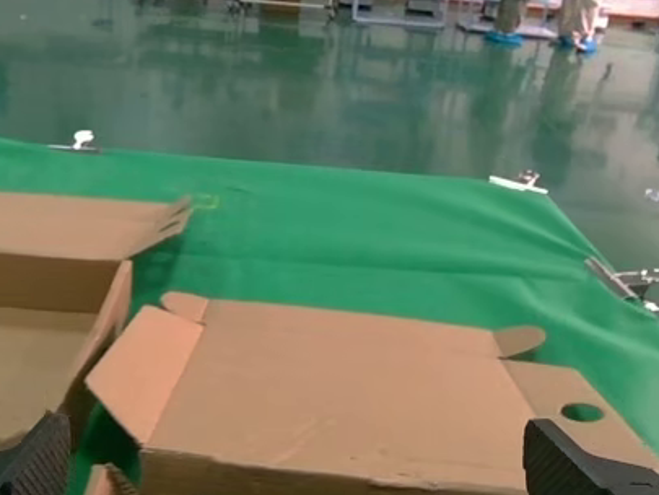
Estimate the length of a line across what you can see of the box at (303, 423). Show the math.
True size ≈ 32.6 cm
Edges: (105, 404), (653, 457)
Size in pixels = sqrt((653 - 105)^2 + (457 - 404)^2) = 551 px
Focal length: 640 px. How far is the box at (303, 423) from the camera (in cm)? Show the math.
Depth = focal length * true size / size in pixels = 640 * 32.6 / 551 = 37.9 cm
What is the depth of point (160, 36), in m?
5.241
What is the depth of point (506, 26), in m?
5.757
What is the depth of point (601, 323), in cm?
55.6
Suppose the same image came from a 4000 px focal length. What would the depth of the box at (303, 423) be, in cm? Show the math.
Depth = focal length * true size / size in pixels = 4000 * 32.6 / 551 = 236.7 cm
